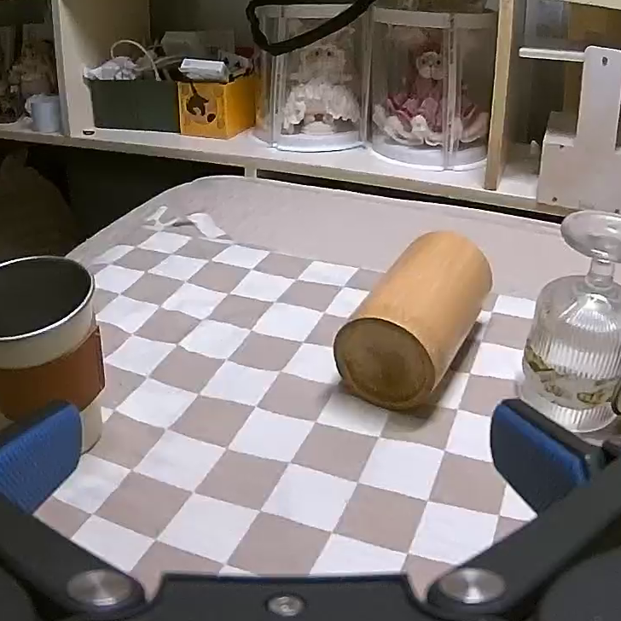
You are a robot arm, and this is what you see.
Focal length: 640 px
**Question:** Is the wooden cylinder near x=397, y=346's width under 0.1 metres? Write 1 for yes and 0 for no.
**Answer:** 1

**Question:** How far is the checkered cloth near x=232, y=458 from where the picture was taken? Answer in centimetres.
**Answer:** Approximately 34.8 centimetres.

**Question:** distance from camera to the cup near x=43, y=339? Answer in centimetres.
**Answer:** I'd estimate 29.3 centimetres.

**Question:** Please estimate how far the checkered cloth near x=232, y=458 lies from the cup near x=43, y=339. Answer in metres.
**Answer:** That's roughly 0.129 metres.

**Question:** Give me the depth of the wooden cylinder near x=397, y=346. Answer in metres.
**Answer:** 0.362 metres.

